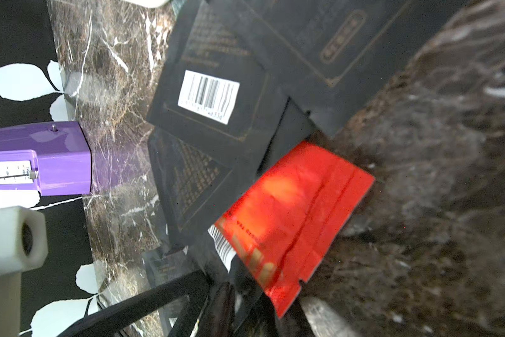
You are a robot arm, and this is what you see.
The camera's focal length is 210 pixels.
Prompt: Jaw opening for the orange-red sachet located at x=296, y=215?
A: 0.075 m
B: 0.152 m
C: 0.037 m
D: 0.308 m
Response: C

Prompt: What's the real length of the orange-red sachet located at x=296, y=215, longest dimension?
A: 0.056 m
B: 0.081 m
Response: A

